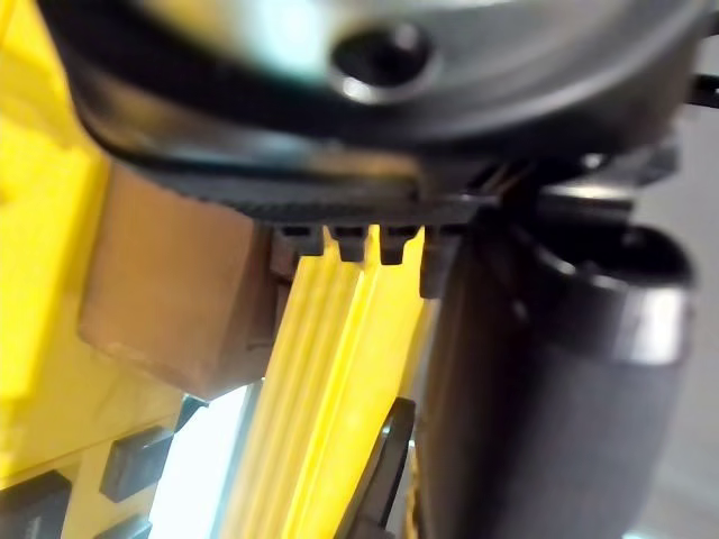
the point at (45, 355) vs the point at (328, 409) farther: the point at (45, 355)
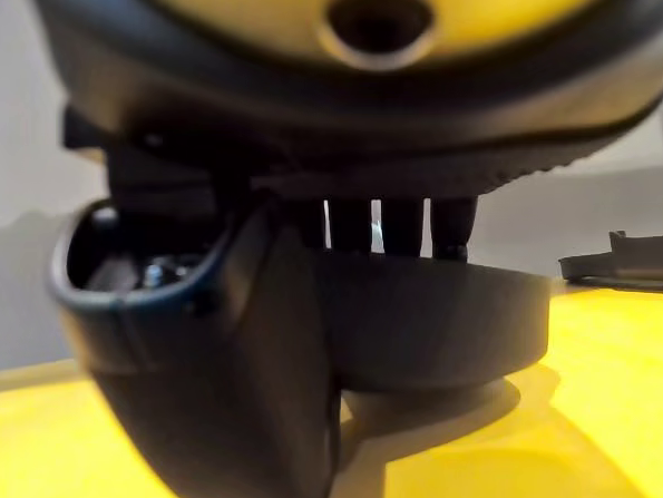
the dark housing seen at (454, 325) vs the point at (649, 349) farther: the point at (649, 349)
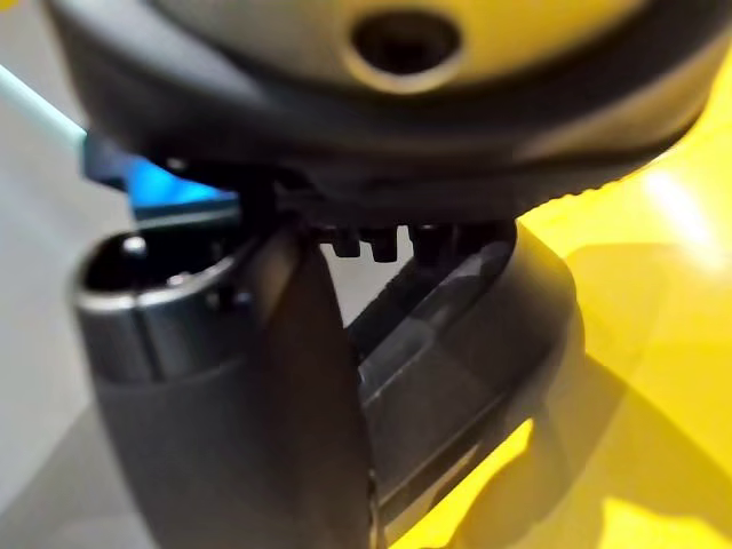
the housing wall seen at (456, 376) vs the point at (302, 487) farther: the housing wall seen at (456, 376)
